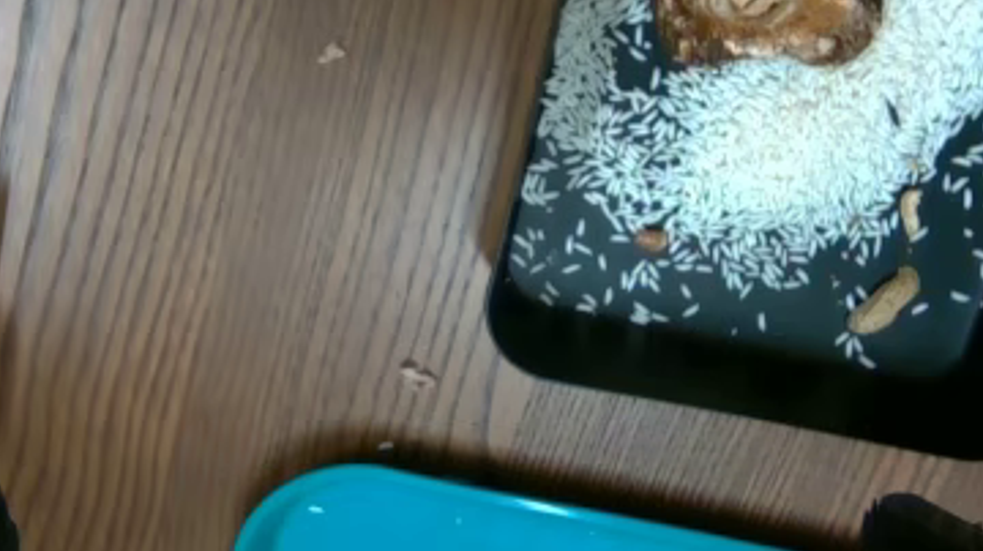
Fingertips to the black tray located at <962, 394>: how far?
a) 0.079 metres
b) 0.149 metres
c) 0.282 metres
c
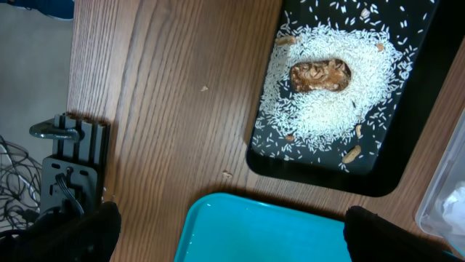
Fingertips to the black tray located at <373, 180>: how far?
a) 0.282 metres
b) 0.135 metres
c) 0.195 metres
a
